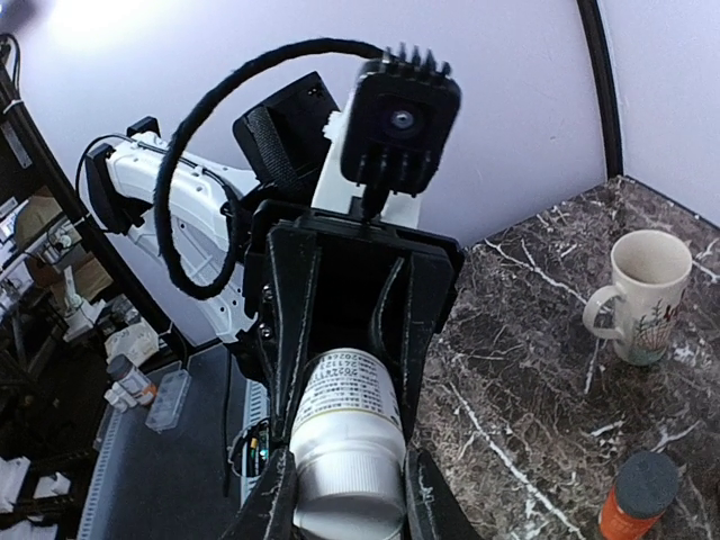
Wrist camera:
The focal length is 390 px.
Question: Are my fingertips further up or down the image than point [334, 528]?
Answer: Up

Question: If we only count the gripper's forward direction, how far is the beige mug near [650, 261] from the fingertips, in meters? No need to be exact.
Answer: ~0.25 m

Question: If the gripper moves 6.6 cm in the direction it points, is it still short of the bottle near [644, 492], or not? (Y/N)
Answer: N

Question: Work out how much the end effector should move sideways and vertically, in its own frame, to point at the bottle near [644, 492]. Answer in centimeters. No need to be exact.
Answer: 21 cm to the right, 14 cm down

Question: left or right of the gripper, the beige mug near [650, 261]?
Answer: Right

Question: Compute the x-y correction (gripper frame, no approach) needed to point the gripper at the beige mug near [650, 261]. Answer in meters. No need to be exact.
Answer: 0.33 m to the right, 0.05 m down

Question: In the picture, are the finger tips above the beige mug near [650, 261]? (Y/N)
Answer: N

